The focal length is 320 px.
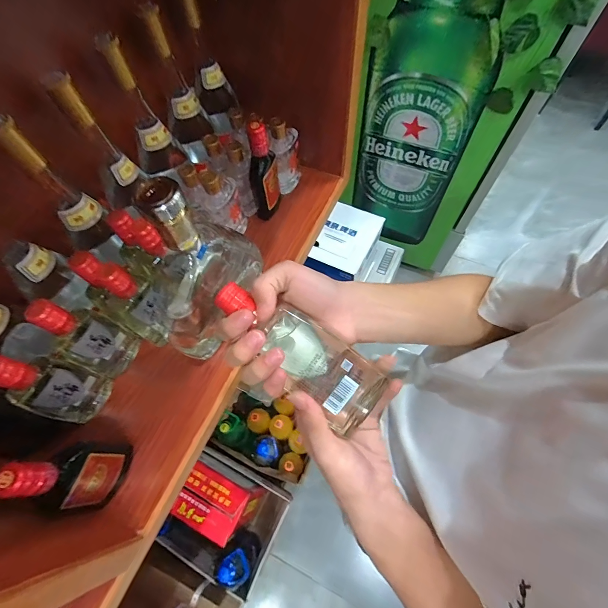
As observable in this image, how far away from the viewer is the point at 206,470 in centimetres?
85.1

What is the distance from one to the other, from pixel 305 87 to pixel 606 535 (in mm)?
630

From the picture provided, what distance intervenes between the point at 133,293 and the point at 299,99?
432 millimetres

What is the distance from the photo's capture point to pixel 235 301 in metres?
0.268

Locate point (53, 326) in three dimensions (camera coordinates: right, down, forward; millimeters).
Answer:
(-266, 24, 342)

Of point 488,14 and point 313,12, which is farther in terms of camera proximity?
point 488,14

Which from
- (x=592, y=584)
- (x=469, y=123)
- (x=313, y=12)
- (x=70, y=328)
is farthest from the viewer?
(x=469, y=123)

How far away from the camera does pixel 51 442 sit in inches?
16.25

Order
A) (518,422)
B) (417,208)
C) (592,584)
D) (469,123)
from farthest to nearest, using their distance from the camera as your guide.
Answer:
(417,208) → (469,123) → (518,422) → (592,584)

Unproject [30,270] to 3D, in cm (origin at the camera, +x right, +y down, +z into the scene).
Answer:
(-29.5, -3.6, 34.7)

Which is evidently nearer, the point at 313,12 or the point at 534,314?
the point at 534,314

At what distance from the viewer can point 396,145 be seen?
4.005 ft

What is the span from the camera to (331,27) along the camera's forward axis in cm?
44.1

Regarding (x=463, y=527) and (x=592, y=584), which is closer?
(x=592, y=584)

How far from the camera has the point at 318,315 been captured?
28.5 centimetres

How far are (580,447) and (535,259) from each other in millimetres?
193

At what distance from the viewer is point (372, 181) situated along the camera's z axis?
140.9 cm

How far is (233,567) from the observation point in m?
0.856

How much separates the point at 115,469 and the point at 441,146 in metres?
1.290

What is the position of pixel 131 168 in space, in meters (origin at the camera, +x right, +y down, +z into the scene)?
(-0.221, -0.174, 0.412)

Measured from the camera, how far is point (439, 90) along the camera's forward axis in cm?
98.8

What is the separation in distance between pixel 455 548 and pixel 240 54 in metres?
0.671

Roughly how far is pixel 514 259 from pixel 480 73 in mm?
832
